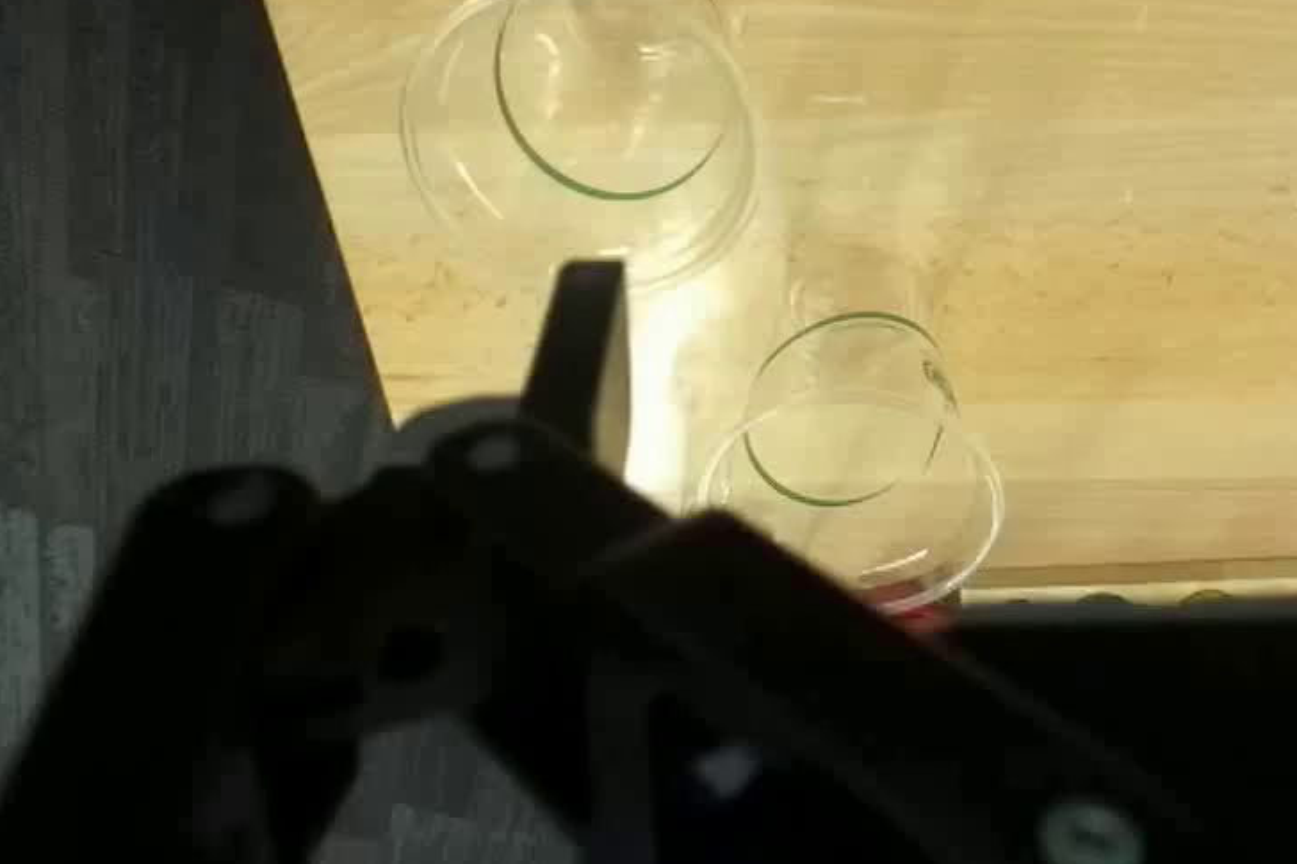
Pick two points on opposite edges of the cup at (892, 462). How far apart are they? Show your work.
Physical size ≈ 11.6 cm
Endpoints: (755, 381), (1000, 527)
Apparent size = √((1000 − 755)² + (527 − 381)²) = 285 px
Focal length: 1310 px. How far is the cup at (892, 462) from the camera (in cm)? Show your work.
Depth = focal length × physical size ÷ apparent size = 1310 × 11.6 ÷ 285 = 53.3 cm
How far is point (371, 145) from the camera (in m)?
0.451
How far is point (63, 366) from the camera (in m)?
1.572
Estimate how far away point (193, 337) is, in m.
1.534
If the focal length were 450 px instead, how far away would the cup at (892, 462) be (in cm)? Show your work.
Depth = focal length × physical size ÷ apparent size = 450 × 11.6 ÷ 285 = 18.3 cm
